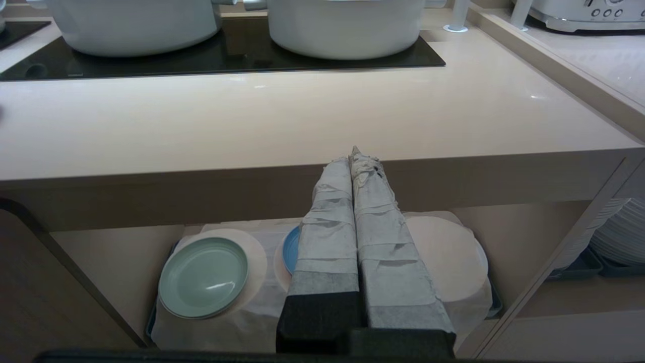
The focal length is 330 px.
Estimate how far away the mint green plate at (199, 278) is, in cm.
71.8
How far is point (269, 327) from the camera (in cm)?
68.0
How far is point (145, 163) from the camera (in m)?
0.373
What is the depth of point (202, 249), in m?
0.765
